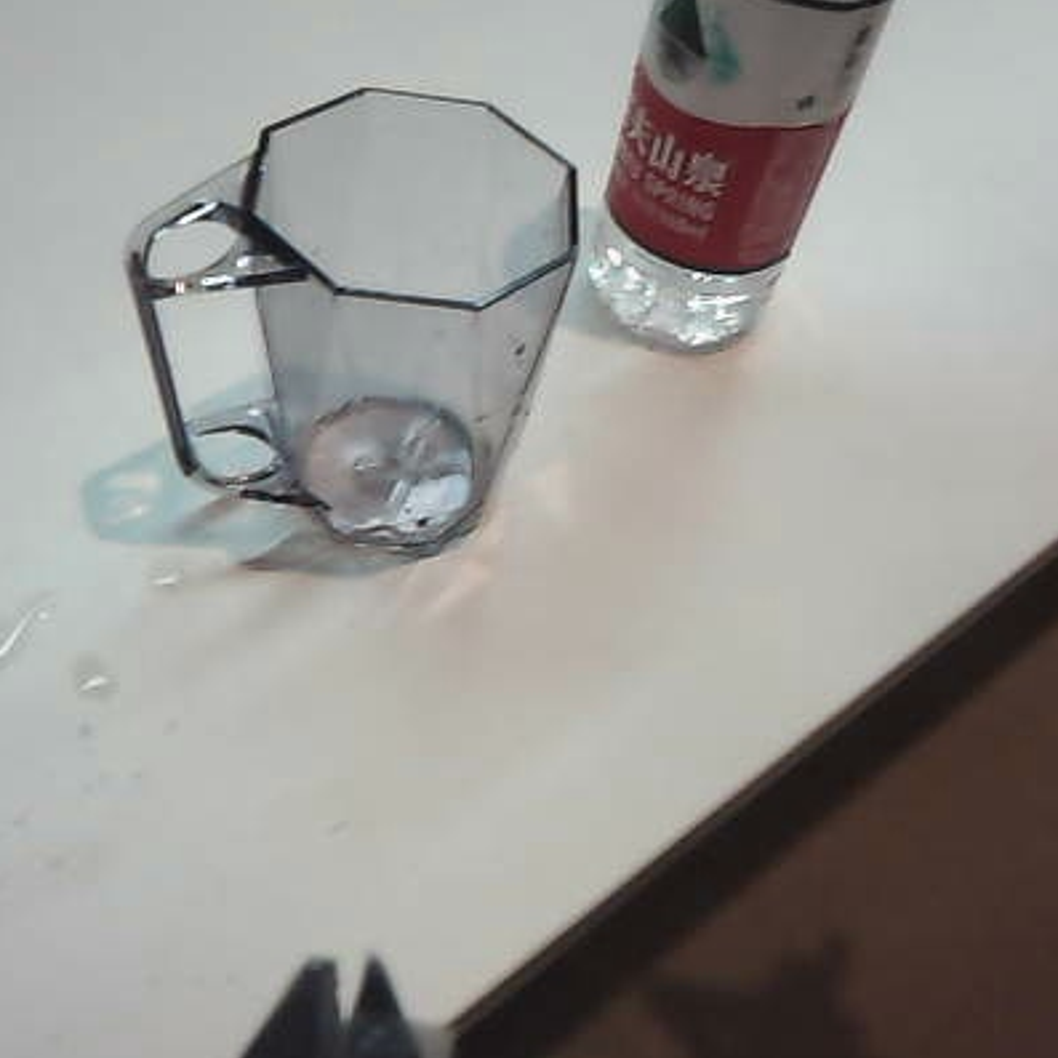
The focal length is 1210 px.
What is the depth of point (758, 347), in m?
0.416
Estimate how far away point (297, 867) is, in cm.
28.8
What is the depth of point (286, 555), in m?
0.342
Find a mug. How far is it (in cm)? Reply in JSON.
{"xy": [401, 217], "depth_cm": 32.5}
